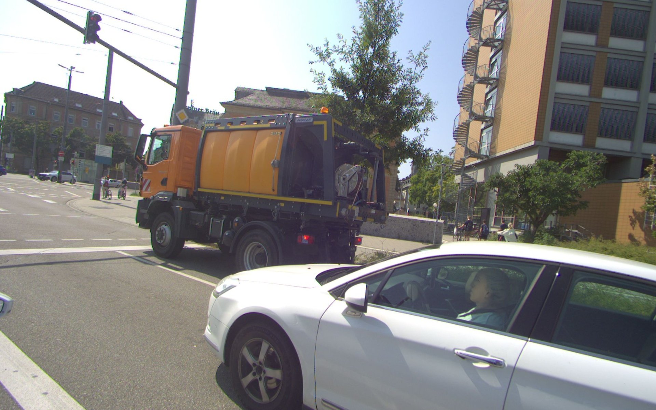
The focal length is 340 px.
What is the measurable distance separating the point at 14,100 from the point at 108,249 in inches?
3520

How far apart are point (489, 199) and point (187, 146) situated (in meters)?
30.7

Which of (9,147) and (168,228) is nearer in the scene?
(168,228)

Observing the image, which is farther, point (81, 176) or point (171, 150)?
point (81, 176)

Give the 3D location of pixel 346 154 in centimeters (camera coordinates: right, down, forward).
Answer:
(39, -130, 770)

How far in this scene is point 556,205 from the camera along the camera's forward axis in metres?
20.8

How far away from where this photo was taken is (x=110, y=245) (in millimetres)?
8513

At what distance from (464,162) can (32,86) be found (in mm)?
90075

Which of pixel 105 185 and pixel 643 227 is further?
pixel 105 185

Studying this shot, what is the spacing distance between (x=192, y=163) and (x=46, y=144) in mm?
80882

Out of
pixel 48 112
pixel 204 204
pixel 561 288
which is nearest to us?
pixel 561 288

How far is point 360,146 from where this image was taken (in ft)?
23.0

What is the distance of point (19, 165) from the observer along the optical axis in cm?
7102

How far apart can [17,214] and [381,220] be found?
44.4ft

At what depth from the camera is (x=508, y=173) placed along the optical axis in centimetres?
2928

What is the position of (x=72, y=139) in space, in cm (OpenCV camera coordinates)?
(-5452, -1518, 7167)

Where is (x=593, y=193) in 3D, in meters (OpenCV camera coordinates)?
(18.83, -1.38, 24.00)

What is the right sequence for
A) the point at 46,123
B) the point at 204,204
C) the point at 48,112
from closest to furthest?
1. the point at 204,204
2. the point at 46,123
3. the point at 48,112

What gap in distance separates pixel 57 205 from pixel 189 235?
15238 millimetres

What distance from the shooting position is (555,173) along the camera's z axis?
21.3 metres

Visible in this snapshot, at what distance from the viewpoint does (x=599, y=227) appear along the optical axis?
76.2ft

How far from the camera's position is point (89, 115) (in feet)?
258

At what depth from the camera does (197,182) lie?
813 centimetres
